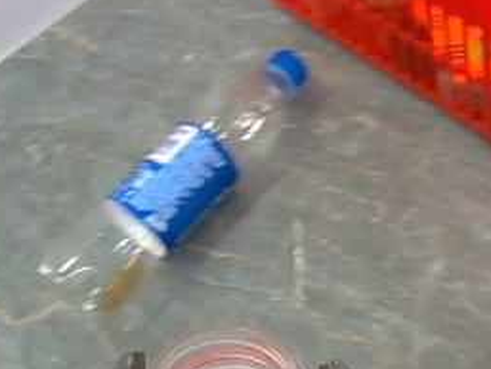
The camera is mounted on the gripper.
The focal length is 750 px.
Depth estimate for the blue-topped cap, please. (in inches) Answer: 20.9 inches
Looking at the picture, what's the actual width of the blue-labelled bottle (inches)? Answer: 2.1 inches
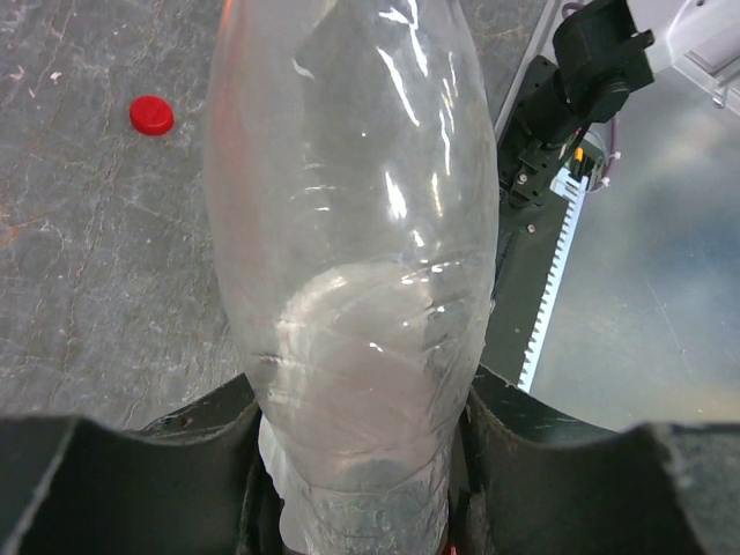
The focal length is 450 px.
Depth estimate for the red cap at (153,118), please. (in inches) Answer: 14.3 inches
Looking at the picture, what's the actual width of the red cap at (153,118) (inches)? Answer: 1.3 inches
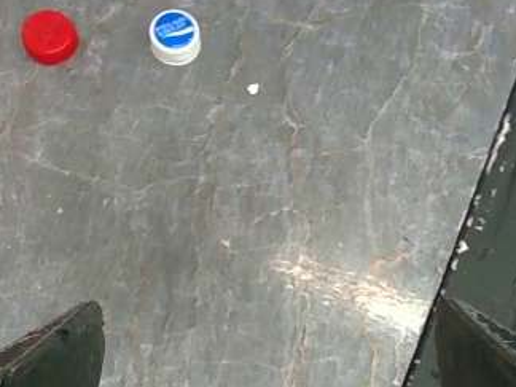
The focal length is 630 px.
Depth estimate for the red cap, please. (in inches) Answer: 14.4 inches
